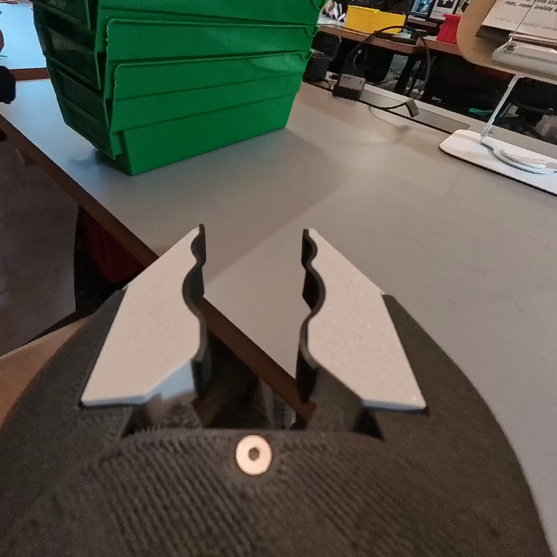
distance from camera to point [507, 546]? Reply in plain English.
Maybe 5.0 centimetres.
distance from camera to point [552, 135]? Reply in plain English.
Maybe 340.2 centimetres.
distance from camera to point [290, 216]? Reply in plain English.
Maybe 28.1 centimetres.
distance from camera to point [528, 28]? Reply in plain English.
Maybe 35.1 centimetres.
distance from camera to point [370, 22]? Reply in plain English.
Maybe 154.5 centimetres.
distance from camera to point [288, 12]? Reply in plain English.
Maybe 29.0 centimetres.
